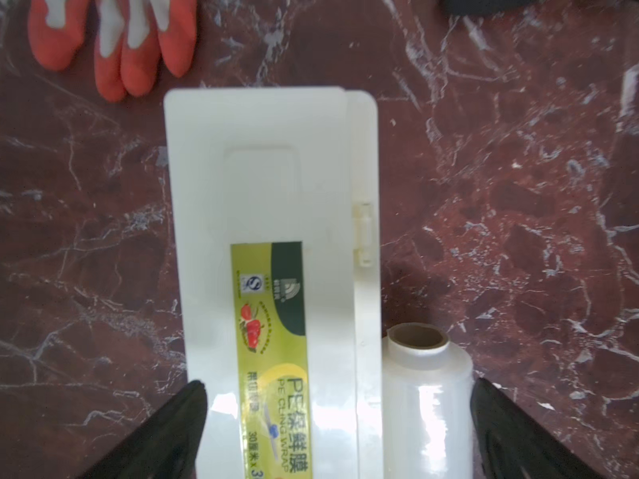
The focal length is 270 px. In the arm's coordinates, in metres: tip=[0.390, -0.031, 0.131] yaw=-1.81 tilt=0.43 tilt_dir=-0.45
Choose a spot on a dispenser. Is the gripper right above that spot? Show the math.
Dispenser: at (270, 175)
Spot straight below the gripper: (332, 358)
Offset right in the picture ≈ -0.025 m
Offset up in the picture ≈ 0.074 m
Picture right, in the arm's axes = (cos(yaw), sin(yaw)) = (cos(-1.81), sin(-1.81)) = (-0.237, -0.972)
Picture up, in the arm's axes = (-sin(yaw), cos(yaw)) = (0.972, -0.237)
Move = offset right × picture right + offset up × picture up = -0.025 × (-0.237, -0.972) + 0.074 × (0.972, -0.237) = (0.078, 0.007) m
New position = tip + move = (0.390, -0.031) + (0.078, 0.007) = (0.468, -0.024) m
Length of the move = √(0.078² + 0.007²) = 0.078 m
Lined up (within 0.02 m)? 0.078 ≥ 0.02, so no
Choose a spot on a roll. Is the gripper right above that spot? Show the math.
Roll: at (427, 406)
Spot straight below the gripper: (332, 358)
Offset right in the picture ≈ 0.057 m
Offset up in the picture ≈ -0.043 m
Picture right, in the arm's axes = (cos(yaw), sin(yaw)) = (cos(-1.81), sin(-1.81)) = (-0.237, -0.972)
Picture up, in the arm's axes = (-sin(yaw), cos(yaw)) = (0.972, -0.237)
Move = offset right × picture right + offset up × picture up = 0.057 × (-0.237, -0.972) + (-0.043) × (0.972, -0.237) = (-0.055, -0.045) m
New position = tip + move = (0.390, -0.031) + (-0.055, -0.045) = (0.335, -0.076) m
Length of the move = √((-0.055)² + (-0.045)²) = 0.071 m
Lined up (within 0.02 m)? 0.071 ≥ 0.02, so no
